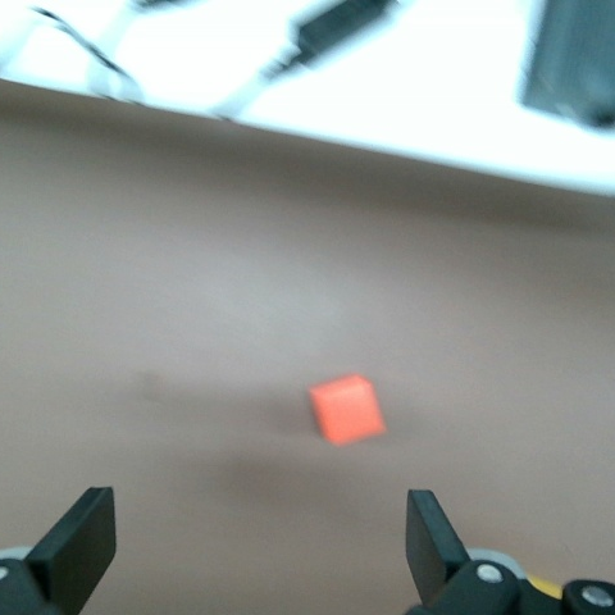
From the tips of the fingers, how far is it to the block (m)?
=> approx. 0.297 m
